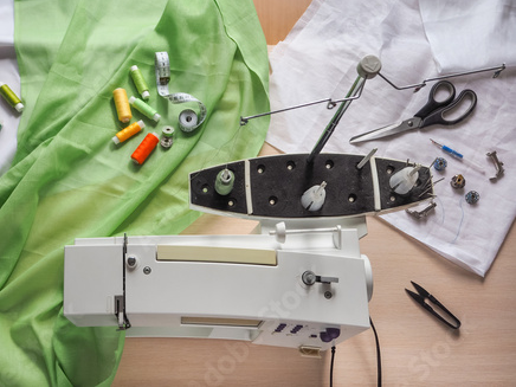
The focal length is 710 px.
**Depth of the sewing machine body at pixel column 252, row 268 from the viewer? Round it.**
The distance between the lens and the sewing machine body at pixel column 252, row 268 is 87 centimeters.

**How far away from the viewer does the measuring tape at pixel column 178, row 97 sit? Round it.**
The depth at the measuring tape at pixel column 178, row 97 is 110 centimeters.

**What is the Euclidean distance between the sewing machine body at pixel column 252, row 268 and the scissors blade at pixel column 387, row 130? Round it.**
Between the sewing machine body at pixel column 252, row 268 and the scissors blade at pixel column 387, row 130, the distance is 38 centimeters.

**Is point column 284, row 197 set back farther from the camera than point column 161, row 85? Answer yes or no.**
no

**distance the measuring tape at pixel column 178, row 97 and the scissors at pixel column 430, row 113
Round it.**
The scissors at pixel column 430, row 113 lie at a distance from the measuring tape at pixel column 178, row 97 of about 40 centimeters.

